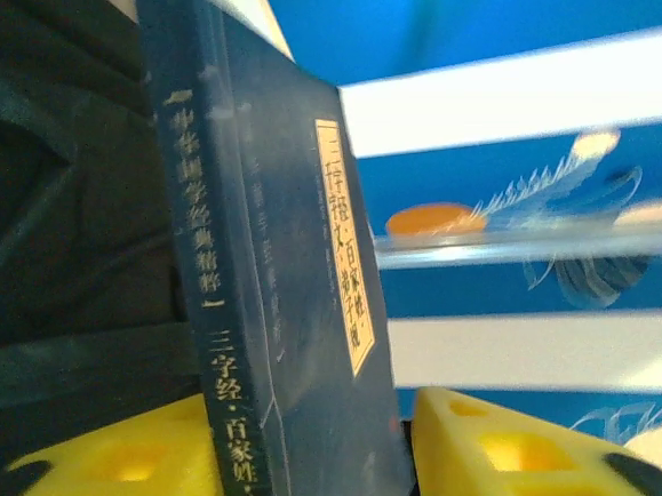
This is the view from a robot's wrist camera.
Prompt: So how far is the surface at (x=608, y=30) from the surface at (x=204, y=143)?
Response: 454 mm

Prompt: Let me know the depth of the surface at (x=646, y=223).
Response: 708 mm

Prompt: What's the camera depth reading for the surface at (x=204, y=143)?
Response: 61 mm

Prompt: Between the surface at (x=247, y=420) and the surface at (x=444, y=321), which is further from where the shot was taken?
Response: the surface at (x=444, y=321)

